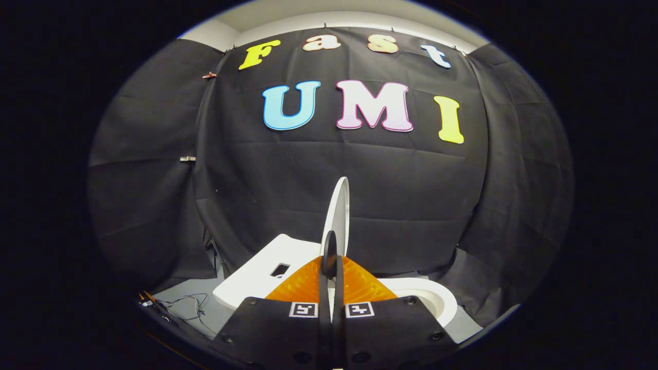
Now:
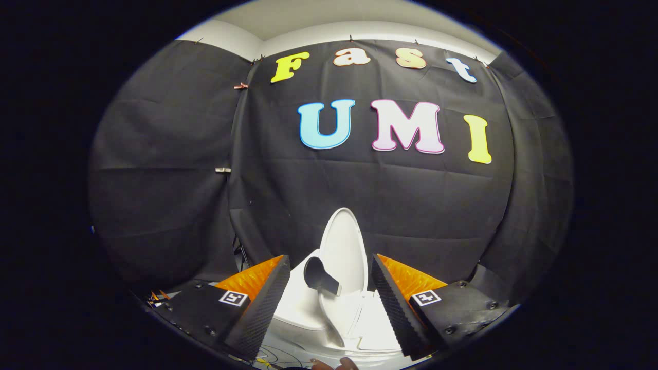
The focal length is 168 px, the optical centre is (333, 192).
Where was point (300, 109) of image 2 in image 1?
[265, 92]
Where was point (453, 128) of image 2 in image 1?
[422, 107]
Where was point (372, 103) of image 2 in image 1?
[338, 83]
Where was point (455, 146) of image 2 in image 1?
[424, 125]
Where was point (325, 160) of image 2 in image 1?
[288, 141]
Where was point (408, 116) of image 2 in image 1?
[374, 95]
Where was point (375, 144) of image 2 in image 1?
[340, 122]
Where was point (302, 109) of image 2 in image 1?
[267, 92]
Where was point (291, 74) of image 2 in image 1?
[259, 60]
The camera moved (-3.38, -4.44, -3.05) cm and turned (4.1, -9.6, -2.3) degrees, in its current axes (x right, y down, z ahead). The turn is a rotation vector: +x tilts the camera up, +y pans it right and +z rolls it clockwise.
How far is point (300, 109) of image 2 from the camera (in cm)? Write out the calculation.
Match in image 1: (265, 92)
Lens distortion: too large to triangulate
Depth by eye ≈ 83.8 cm
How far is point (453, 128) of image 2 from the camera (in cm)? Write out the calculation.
Match in image 1: (422, 107)
Lens distortion: too large to triangulate
Depth by eye ≈ 61.5 cm
